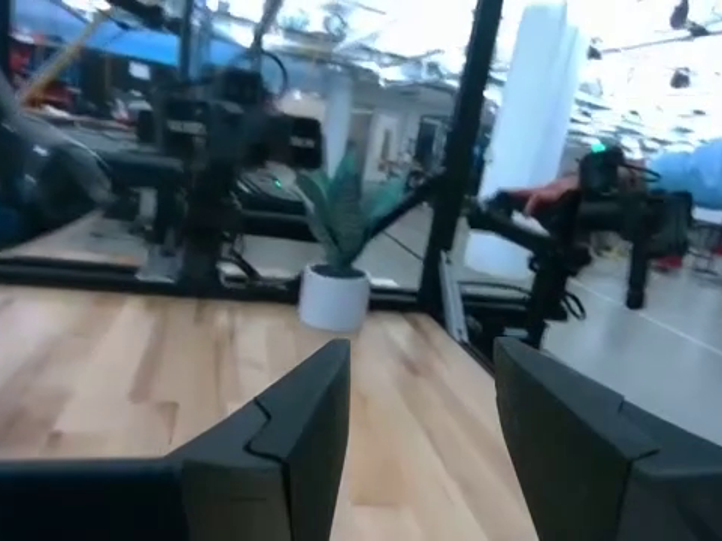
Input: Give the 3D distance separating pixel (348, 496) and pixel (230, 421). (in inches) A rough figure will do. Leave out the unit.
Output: 13
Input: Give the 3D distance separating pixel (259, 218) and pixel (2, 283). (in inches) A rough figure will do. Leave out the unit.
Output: 19
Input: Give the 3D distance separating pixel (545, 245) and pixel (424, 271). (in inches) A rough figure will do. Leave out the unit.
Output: 9
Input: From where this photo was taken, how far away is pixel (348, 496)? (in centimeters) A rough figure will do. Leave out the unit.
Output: 36
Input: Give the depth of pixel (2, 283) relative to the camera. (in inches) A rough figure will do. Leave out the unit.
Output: 25
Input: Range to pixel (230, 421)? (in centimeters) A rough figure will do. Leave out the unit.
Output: 7
